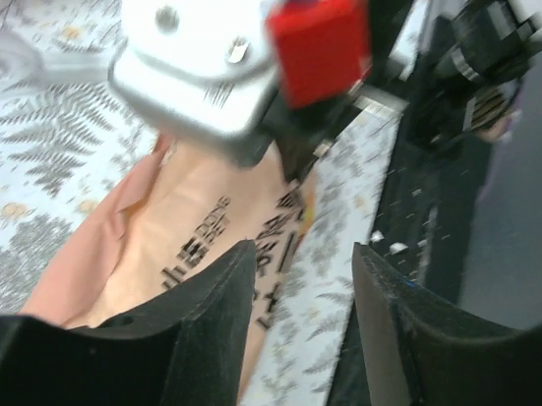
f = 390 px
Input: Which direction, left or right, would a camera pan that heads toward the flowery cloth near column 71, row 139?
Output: left
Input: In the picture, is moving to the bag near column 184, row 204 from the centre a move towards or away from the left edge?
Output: towards
